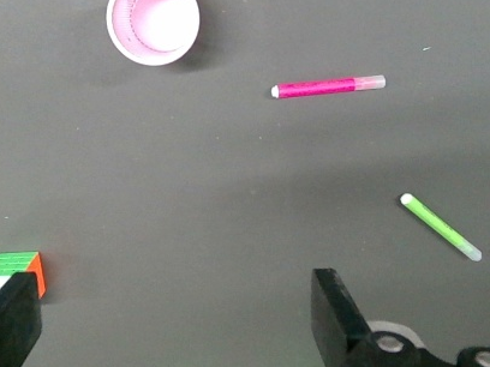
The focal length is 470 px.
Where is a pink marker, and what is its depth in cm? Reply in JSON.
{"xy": [330, 88], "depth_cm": 55.1}
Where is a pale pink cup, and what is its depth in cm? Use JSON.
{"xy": [154, 19], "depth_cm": 54.3}
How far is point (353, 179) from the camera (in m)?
0.581
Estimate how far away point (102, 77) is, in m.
0.562
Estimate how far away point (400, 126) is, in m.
0.564
